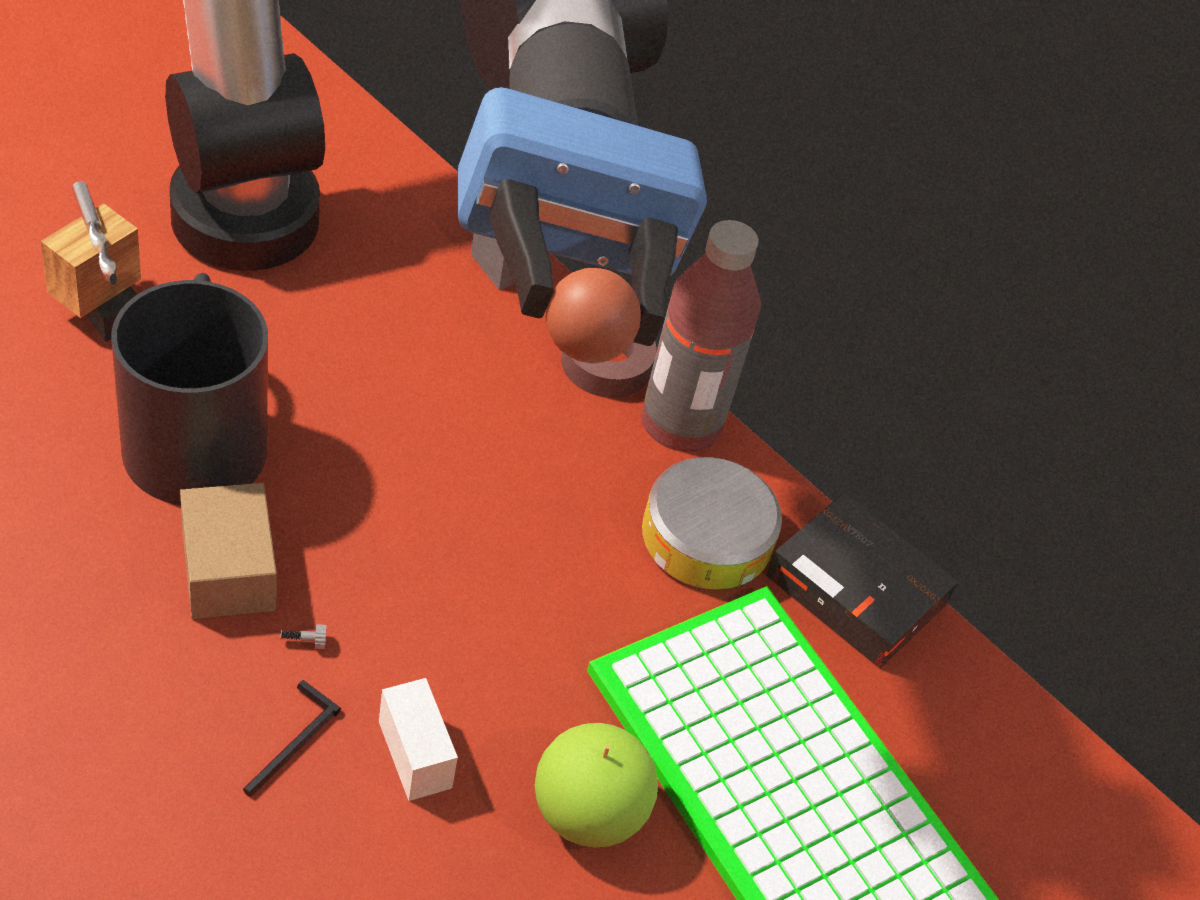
Judging by eye, the can near (711, 523) is 1112 millimeters from the camera.
The hex key near (299, 740) sits 1006 millimeters from the camera.
The real-world distance between the spot at pixel (257, 592) and the spot at pixel (764, 432) is approximately 1457 millimeters.
The actual distance between the can near (711, 523) and the ball near (593, 315) is close to 401 millimeters.
